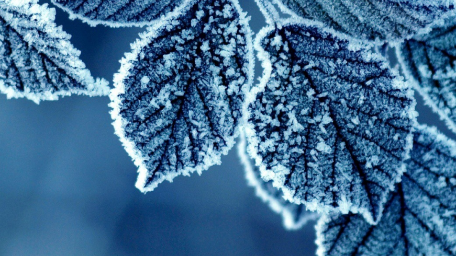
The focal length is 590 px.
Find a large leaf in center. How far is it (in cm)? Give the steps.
Position in the image: (330, 120)
Opposite edges: (286, 24), (373, 221)
Size in pixels = sqrt((373 - 286)**2 + (221 - 24)**2) = 215 px
True size ~ 4.3 cm
Distance from the camera = focal length * true size / size in pixels = 590 * 4.3 / 215 = 11.8 cm
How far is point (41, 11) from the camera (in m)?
0.121
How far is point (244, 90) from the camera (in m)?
0.116
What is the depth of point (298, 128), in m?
0.115
